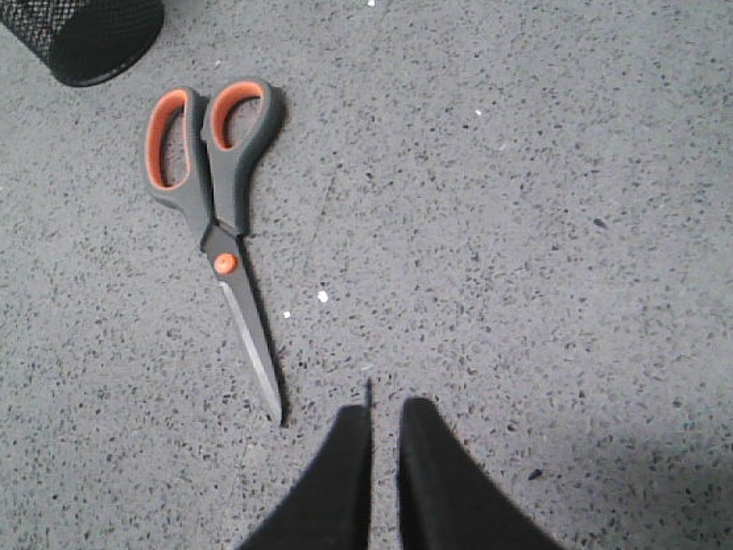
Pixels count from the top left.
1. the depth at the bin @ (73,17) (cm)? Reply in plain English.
I'd estimate 38.8 cm.
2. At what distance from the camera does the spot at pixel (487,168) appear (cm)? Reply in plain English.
About 28.1 cm from the camera.
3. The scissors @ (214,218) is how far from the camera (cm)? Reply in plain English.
Estimated at 31.0 cm.
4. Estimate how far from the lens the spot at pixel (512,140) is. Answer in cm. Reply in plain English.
The depth is 28.4 cm.
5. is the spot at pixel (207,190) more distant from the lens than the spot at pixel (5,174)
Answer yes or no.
No
